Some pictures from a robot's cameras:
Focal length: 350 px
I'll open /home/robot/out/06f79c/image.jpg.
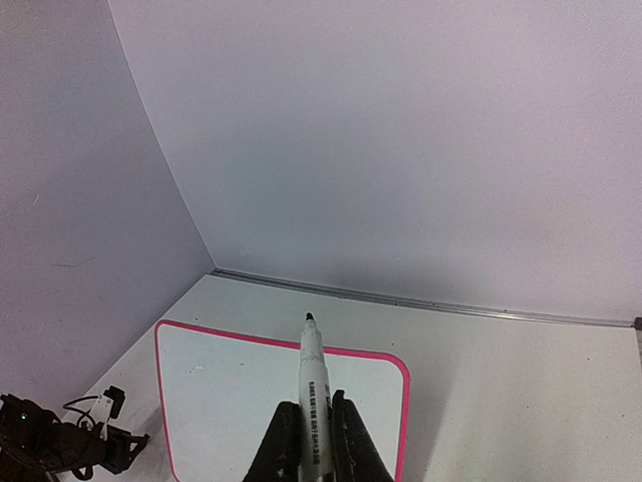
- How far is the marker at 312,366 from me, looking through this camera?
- Maybe 107 mm.
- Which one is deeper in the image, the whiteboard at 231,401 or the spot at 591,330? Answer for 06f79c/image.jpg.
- The spot at 591,330 is further.
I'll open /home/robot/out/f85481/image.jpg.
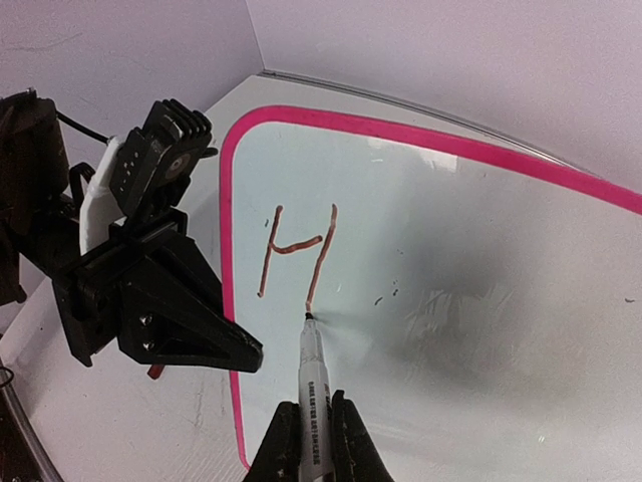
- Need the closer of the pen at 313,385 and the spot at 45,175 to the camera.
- It looks like the pen at 313,385 is nearer.
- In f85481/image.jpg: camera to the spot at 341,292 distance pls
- 133 mm.
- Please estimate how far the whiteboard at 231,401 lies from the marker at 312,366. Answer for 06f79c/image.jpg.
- Around 315 mm.
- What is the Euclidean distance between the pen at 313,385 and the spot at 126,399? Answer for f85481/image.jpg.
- The distance is about 336 mm.
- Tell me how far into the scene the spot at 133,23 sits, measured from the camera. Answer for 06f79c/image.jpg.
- Maybe 664 mm.
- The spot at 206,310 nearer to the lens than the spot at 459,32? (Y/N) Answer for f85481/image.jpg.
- Y
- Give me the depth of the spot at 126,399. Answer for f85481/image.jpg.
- Around 321 mm.
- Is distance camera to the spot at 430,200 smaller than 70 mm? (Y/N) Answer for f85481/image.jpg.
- N
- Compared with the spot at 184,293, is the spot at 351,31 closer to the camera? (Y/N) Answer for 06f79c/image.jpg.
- Y
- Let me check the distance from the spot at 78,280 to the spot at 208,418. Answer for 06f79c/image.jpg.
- About 568 mm apart.
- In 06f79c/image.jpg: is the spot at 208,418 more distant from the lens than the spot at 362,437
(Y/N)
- Y
